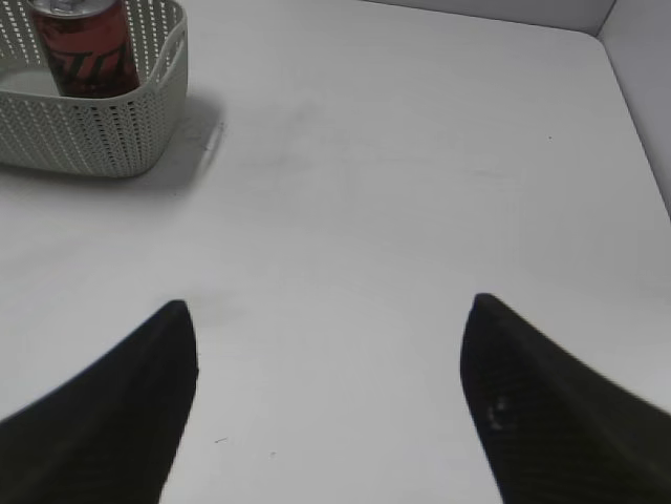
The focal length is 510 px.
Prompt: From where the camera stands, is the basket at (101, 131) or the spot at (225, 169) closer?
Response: The basket at (101, 131).

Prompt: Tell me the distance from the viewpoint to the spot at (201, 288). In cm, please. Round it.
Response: 36 cm.

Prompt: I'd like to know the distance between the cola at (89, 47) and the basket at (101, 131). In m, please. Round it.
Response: 0.06 m.

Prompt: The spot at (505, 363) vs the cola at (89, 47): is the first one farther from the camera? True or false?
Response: False.

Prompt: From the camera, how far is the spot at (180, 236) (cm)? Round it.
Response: 38 cm.

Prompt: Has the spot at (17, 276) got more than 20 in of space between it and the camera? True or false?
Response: False.

